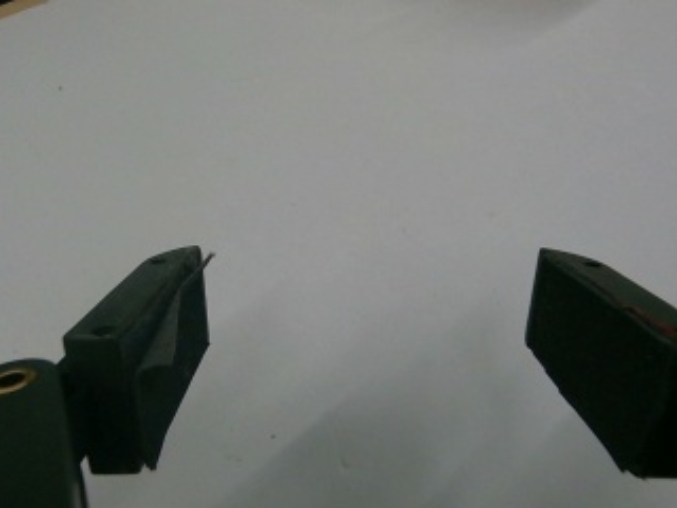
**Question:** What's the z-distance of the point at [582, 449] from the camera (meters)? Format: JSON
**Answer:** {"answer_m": 0.122}

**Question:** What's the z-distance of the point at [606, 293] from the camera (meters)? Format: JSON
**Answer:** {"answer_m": 0.079}

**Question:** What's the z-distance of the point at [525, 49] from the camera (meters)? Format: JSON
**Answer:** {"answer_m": 0.247}

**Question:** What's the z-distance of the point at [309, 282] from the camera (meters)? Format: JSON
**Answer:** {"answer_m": 0.160}

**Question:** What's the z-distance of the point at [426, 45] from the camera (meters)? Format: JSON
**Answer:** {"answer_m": 0.256}

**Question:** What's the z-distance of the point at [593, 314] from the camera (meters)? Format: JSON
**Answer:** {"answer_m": 0.080}

